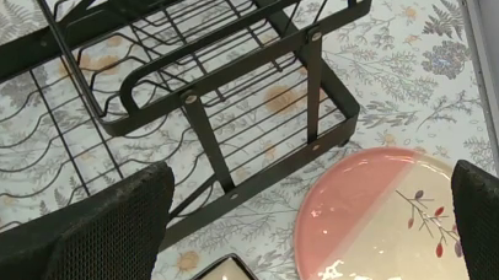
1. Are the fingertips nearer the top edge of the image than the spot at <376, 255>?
yes
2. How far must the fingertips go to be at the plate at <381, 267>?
36.8 centimeters
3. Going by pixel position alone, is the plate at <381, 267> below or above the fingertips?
below
